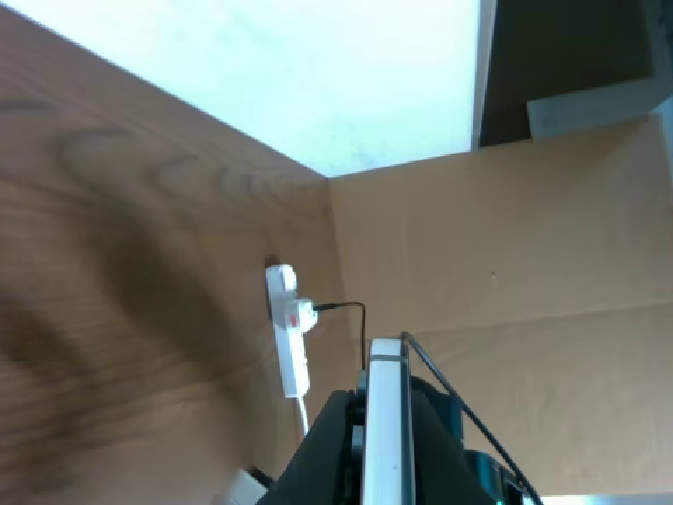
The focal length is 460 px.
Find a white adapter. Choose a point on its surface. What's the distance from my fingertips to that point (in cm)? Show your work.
Where the fingertips would meet: at (376, 414), depth ≈ 9.5 cm
White adapter: at (295, 316), depth ≈ 68.4 cm
Ahead = object depth - fingertip depth = 68.4 - 9.5 = 58.9 cm
Right of the fingertips ≈ -12.8 cm
Down from the fingertips ≈ 6.1 cm
Straight-line distance = sqrt(ahead^2 + right^2 + down^2) = sqrt(58.9^2 + (-12.8)^2 + 6.1^2) = 60.6 cm
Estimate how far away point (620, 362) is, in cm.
98.8
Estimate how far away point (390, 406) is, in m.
0.078
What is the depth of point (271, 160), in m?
0.802
